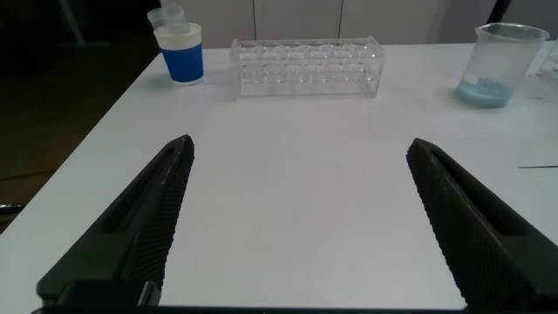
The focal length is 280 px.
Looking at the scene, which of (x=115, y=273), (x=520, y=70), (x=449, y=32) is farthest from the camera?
(x=449, y=32)

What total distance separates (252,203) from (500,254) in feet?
0.79

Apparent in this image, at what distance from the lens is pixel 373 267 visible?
239 millimetres

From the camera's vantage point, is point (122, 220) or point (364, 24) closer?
point (122, 220)

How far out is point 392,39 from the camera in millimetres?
1178

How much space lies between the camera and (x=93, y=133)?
400 millimetres

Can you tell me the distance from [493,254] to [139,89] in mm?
543

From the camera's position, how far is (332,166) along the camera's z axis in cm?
33.8

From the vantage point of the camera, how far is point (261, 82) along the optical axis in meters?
0.46

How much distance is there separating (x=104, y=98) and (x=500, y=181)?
2.36 m

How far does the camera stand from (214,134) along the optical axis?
391 mm

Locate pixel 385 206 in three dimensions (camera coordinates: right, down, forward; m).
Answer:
(0.114, 0.051, 0.288)

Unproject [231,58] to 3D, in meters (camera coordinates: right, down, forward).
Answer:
(-0.066, -0.152, 0.437)

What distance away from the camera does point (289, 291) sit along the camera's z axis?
0.23m

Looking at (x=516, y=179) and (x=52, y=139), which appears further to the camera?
(x=52, y=139)

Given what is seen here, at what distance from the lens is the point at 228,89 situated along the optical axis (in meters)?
0.49

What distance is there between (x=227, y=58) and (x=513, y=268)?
23.89 inches

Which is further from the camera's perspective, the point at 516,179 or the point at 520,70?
the point at 520,70

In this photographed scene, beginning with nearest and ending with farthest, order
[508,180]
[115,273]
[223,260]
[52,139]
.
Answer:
[115,273]
[223,260]
[508,180]
[52,139]

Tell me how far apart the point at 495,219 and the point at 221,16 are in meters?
1.31

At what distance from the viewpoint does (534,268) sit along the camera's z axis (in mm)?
64

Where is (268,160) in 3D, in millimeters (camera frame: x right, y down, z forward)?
(-6, 6, 347)

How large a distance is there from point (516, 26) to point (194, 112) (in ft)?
1.61
